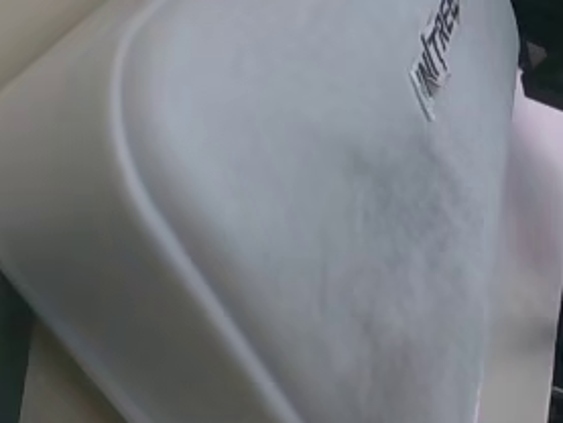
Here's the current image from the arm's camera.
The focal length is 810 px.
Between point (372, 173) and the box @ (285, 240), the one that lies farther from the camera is point (372, 173).
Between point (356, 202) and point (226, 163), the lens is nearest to point (226, 163).
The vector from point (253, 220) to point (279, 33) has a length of 0.029m.
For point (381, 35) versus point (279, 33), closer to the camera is point (279, 33).
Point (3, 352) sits 0.078m from the camera.
